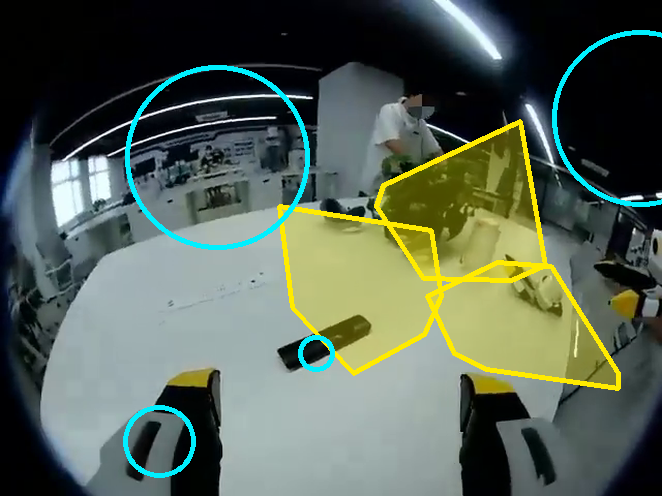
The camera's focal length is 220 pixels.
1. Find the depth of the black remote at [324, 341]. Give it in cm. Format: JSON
{"result_cm": 30}
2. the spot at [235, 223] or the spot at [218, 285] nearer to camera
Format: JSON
{"result": "spot at [218, 285]"}
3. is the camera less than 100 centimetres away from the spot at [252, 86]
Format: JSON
{"result": false}
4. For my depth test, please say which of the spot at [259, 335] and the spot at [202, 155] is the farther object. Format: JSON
{"result": "spot at [202, 155]"}
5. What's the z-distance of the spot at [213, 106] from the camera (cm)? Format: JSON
{"result_cm": 259}
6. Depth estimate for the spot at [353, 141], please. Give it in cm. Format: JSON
{"result_cm": 242}
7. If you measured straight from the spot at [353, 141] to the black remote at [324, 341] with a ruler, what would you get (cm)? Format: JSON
{"result_cm": 270}
